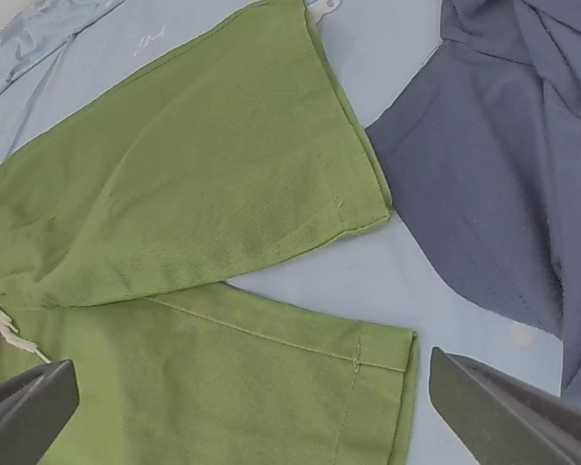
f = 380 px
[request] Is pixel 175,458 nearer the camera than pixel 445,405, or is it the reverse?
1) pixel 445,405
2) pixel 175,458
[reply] 1)
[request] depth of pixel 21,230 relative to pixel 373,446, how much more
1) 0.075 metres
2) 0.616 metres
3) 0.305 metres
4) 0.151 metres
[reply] 4)
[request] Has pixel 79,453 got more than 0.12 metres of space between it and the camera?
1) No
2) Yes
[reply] 2)
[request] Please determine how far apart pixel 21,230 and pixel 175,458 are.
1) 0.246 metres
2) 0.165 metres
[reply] 1)
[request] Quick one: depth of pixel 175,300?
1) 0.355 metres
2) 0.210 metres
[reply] 2)
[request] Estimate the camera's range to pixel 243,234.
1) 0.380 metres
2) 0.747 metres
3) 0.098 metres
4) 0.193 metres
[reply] 4)
